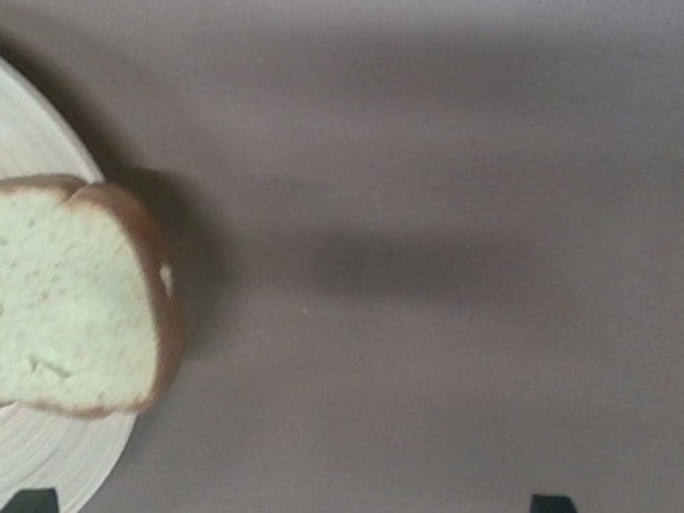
- Estimate depth: the surface at (x=167, y=52). Reply in plain English.
- The surface at (x=167, y=52) sits about 37.4 centimeters away.
- Taking depth into account, what's the distance between the surface at (x=423, y=223) and the surface at (x=676, y=52)? Reply in plain English.
- Just about 13.7 centimeters.
- The surface at (x=71, y=497) and the surface at (x=631, y=388): distance? Reply in plain English.
- Best guess: 29.5 centimeters.
- Distance from camera: which is greater, the surface at (x=71, y=497) or the surface at (x=676, y=52)? Reply in plain English.
- The surface at (x=71, y=497), it's more distant.
- Do you think the surface at (x=332, y=443) or the surface at (x=596, y=139) is closer to the camera? Reply in plain English.
- The surface at (x=596, y=139) is nearer the lens.
- The surface at (x=423, y=223) — depth? Reply in plain English.
- About 38.5 centimeters from the camera.
- Distance of the surface at (x=631, y=388) from the lens? Reply in plain English.
- Its depth is about 40.0 centimeters.
